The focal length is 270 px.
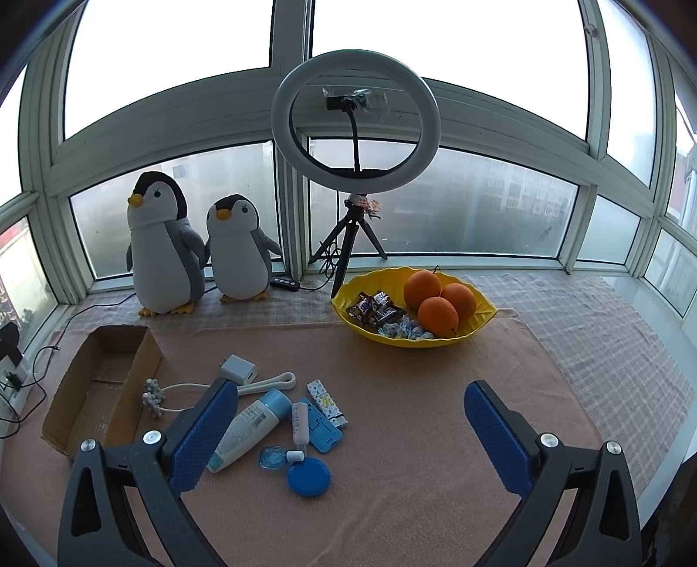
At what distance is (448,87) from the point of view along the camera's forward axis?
390 millimetres

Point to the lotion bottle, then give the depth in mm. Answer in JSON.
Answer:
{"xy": [248, 432], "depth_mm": 287}

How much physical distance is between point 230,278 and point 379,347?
31.8cm

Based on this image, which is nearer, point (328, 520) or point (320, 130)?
point (328, 520)

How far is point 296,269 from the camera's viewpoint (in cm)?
59.3

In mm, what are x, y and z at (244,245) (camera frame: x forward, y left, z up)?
(475, 200, 109)

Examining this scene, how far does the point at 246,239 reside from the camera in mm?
473

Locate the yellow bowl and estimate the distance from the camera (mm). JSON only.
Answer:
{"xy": [479, 319], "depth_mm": 469}

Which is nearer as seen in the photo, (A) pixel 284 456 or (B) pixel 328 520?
(B) pixel 328 520

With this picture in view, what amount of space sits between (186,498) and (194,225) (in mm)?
557

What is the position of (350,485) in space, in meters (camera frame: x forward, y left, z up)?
(0.263, 0.000, -0.211)

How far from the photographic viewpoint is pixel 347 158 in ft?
1.676

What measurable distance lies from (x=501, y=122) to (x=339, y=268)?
1.601 ft

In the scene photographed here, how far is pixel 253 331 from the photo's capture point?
0.465 meters

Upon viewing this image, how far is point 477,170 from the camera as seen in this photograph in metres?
0.556

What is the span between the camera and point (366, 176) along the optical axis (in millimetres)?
416

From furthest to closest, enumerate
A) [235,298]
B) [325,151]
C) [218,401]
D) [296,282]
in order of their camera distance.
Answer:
[296,282] → [235,298] → [325,151] → [218,401]

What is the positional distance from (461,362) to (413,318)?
12.9cm

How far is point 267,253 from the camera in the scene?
20.61 inches

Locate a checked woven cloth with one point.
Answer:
(610, 314)
